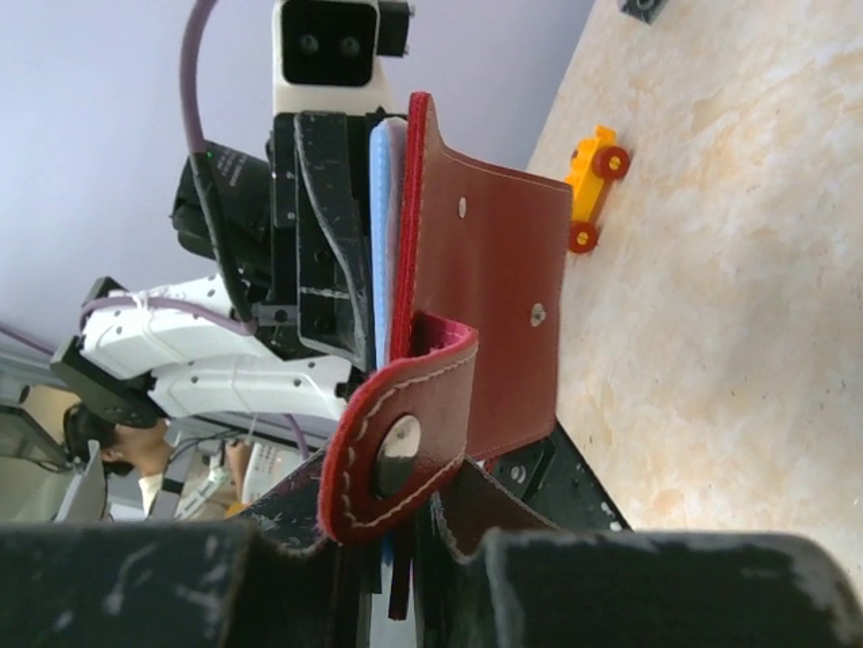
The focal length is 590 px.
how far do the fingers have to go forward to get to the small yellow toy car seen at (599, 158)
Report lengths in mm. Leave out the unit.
328
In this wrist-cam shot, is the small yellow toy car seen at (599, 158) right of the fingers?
Yes
